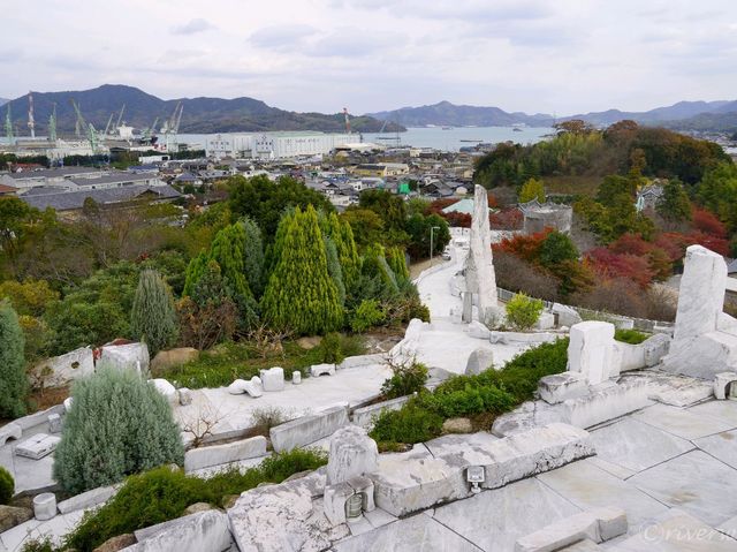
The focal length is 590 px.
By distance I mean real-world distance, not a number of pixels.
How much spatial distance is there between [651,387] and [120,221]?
19.6 m

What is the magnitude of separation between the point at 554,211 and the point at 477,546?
2545 cm

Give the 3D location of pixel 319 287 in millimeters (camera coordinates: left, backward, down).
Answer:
(1212, -14602, 285)

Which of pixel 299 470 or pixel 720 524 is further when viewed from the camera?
pixel 299 470

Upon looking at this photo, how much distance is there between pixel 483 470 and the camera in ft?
17.0

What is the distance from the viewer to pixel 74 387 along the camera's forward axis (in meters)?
6.79

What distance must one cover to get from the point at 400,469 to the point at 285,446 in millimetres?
2857

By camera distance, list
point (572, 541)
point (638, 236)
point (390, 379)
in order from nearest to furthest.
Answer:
1. point (572, 541)
2. point (390, 379)
3. point (638, 236)

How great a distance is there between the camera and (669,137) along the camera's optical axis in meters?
50.5

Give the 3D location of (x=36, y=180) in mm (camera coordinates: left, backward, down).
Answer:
(34413, -61094, -9901)

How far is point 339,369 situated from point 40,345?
586 cm

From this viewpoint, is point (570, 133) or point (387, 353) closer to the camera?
point (387, 353)

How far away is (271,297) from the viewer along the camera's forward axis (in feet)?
47.7

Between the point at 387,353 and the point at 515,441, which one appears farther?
the point at 387,353

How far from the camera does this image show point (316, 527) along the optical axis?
4535 mm

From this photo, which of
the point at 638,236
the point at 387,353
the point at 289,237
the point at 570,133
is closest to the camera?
the point at 387,353

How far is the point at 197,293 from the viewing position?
47.0 feet

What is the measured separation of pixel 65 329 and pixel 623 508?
452 inches

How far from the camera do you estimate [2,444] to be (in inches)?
334

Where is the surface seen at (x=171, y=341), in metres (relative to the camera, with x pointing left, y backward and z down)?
(4.22, -12.59, 1.40)

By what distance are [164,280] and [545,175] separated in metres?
48.1

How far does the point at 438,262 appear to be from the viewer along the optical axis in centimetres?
2867

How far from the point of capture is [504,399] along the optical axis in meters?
7.19
